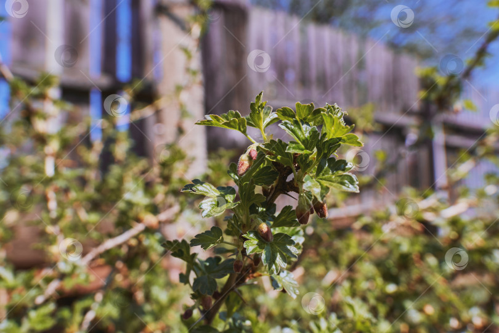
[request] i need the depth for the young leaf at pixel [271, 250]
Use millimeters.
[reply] 178 mm.
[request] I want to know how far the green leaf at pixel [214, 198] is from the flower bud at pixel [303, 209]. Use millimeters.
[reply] 42 mm.
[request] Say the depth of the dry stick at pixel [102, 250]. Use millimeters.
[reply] 418 mm.
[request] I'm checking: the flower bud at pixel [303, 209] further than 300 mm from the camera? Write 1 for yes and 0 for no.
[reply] 0
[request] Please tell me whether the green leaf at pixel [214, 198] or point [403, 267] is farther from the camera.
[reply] Point [403, 267].
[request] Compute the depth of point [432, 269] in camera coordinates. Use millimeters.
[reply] 548 mm.
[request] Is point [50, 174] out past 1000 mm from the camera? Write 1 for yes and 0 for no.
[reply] 0
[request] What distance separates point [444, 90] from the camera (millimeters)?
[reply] 547 mm.
